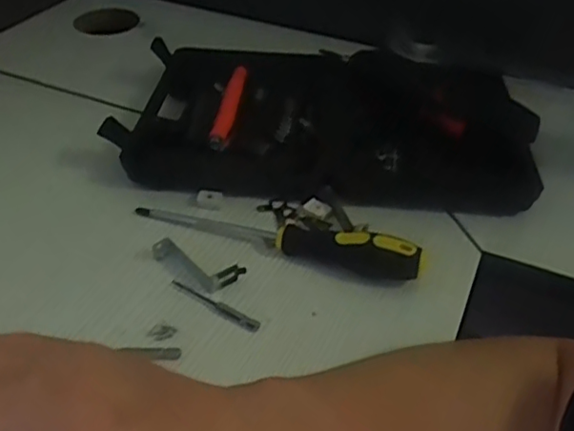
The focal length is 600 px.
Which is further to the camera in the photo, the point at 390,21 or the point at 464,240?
the point at 390,21

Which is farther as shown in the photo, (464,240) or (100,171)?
(100,171)

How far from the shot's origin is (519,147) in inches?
19.18

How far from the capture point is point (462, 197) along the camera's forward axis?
0.496 metres

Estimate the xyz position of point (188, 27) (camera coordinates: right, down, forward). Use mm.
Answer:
(-121, -231, 738)

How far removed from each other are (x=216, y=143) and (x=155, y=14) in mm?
359

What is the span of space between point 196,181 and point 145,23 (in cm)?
35.1

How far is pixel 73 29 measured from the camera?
73.7cm

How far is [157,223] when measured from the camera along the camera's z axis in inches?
18.33

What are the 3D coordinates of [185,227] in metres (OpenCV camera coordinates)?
(-0.078, 0.009, 0.463)

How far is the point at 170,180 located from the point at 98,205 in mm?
64

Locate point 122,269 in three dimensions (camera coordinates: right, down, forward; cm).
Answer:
(-12.0, 3.9, 43.8)

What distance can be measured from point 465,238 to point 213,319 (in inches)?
8.00

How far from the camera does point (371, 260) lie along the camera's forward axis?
0.418m

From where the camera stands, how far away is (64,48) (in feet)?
2.295

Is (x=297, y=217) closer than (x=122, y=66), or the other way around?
(x=297, y=217)

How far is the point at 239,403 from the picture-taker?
208 mm

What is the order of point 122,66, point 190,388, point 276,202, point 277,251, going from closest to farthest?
1. point 190,388
2. point 277,251
3. point 276,202
4. point 122,66

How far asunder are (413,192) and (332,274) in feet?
0.415

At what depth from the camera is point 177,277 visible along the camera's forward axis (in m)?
0.422

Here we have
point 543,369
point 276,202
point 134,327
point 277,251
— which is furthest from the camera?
point 276,202

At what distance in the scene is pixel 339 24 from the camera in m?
0.780

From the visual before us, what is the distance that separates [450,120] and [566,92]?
0.630 feet
